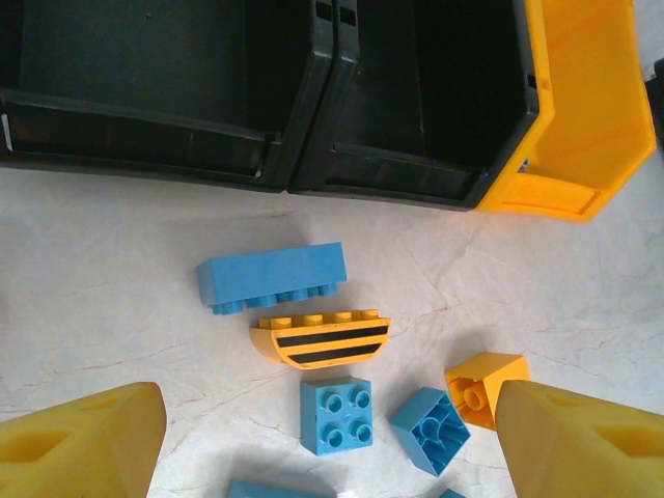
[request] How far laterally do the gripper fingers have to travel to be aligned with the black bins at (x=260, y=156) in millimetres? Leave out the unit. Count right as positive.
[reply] -29
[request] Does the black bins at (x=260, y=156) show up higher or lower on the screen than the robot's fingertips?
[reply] Higher.
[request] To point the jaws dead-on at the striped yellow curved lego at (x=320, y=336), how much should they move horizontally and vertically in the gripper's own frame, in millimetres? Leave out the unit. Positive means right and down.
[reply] (-3, 44)
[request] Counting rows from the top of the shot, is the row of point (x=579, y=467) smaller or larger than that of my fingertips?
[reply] Larger.
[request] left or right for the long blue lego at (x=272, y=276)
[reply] left
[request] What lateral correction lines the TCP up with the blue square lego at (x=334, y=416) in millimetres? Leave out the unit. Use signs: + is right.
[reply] 4
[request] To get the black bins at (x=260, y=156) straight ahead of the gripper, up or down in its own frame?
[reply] up
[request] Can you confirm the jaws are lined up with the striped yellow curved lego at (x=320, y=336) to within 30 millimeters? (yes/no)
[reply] No.
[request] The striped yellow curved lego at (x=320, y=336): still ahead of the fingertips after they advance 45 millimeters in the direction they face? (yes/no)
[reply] Yes.
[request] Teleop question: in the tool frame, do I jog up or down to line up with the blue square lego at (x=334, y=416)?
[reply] down
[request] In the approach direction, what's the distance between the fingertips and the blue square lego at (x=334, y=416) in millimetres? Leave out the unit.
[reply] 73
